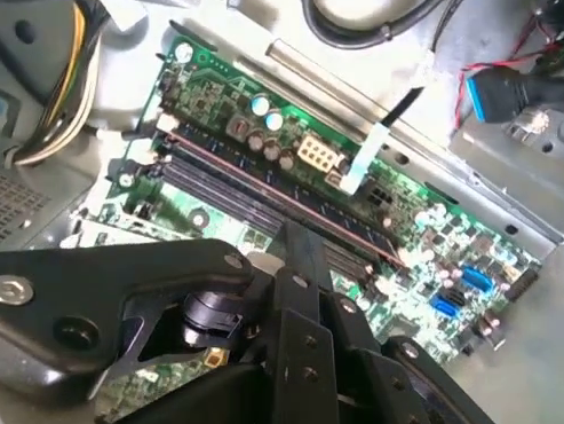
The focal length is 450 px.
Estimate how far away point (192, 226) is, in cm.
25.6
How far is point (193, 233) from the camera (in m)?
0.259
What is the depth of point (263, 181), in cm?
21.6
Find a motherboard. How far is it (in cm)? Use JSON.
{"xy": [237, 162], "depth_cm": 21.5}
